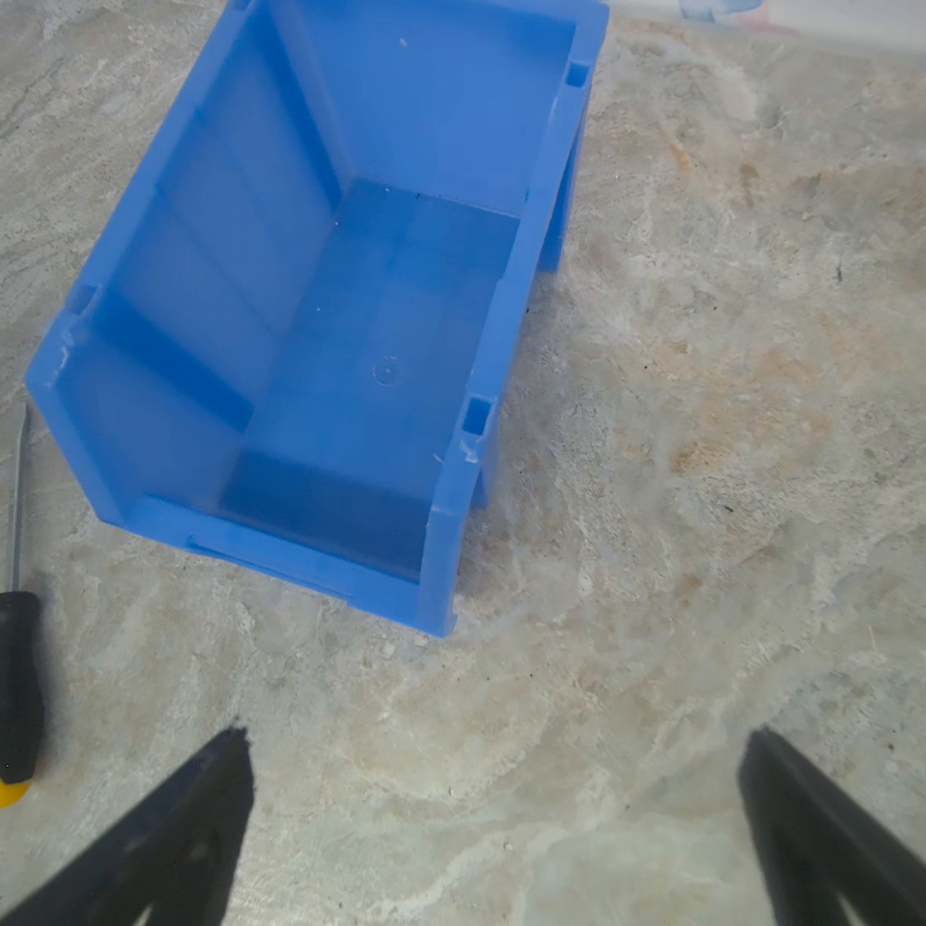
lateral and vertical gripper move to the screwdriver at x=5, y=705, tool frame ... 22.9 cm to the left, 10.7 cm down
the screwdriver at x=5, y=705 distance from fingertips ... 27.1 cm
